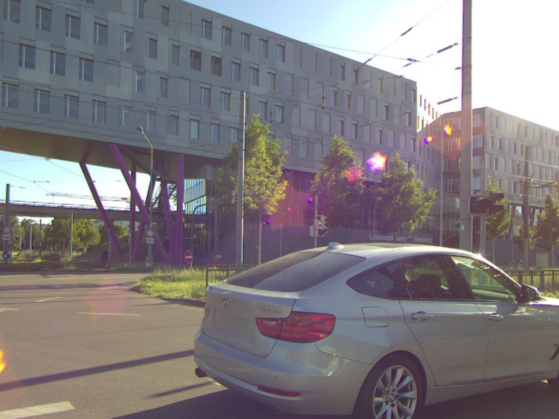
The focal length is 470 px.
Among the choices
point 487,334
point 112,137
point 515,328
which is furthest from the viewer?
point 112,137

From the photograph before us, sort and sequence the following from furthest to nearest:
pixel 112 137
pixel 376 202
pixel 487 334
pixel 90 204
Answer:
pixel 90 204
pixel 376 202
pixel 112 137
pixel 487 334

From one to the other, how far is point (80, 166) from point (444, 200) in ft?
195

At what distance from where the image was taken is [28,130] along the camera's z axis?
138ft

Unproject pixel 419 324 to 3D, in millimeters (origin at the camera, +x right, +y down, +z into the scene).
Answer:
(1121, 904, 3919)

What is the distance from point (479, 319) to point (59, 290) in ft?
40.7

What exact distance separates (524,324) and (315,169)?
1900 inches

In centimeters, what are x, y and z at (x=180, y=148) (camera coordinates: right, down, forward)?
(-1085, -647, 5081)

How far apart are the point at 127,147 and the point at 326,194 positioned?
21.5 meters

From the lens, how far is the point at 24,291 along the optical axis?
502 inches

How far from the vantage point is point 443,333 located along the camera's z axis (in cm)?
408

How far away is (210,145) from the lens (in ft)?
175

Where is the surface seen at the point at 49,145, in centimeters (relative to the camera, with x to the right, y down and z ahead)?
(-2467, -664, 4807)

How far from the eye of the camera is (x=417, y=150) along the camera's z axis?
80.1 m

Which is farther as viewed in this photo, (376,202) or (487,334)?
(376,202)

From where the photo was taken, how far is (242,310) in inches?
118

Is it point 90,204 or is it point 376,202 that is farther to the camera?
point 90,204

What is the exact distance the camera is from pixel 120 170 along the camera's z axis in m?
46.7

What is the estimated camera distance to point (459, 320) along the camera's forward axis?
13.9 ft

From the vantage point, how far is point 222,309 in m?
3.03

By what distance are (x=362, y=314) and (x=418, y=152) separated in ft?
263

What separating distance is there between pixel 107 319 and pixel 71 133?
39630 mm

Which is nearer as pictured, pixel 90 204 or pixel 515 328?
pixel 515 328
